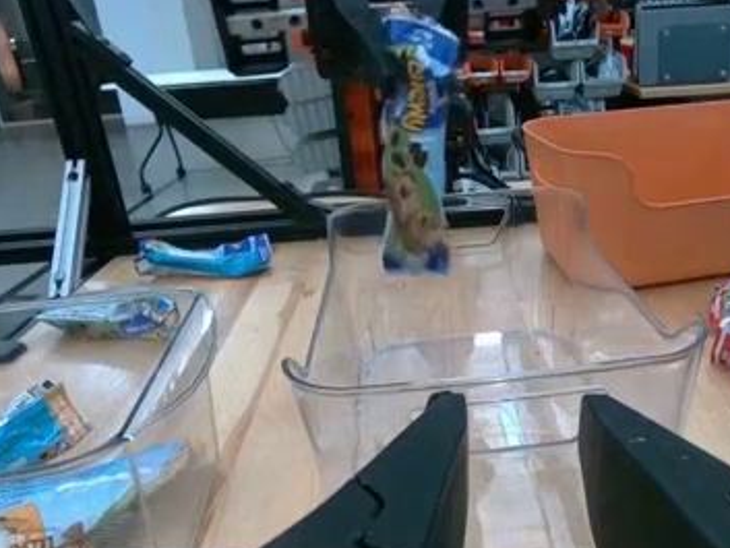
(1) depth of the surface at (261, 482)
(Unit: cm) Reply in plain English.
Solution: In this image, the depth of the surface at (261, 482) is roughly 37.2 cm.
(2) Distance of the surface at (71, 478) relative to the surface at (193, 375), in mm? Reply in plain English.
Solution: Taking depth into account, the surface at (193, 375) and the surface at (71, 478) are 65 mm apart.
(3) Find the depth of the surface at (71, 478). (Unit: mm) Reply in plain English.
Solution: The depth of the surface at (71, 478) is 244 mm.
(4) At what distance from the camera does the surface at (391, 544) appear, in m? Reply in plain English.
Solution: The surface at (391, 544) lies at roughly 0.060 m from the camera.
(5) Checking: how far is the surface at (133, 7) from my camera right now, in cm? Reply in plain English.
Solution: The surface at (133, 7) lies at roughly 470.0 cm from the camera.
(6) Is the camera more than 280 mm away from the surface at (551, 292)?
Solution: Yes.
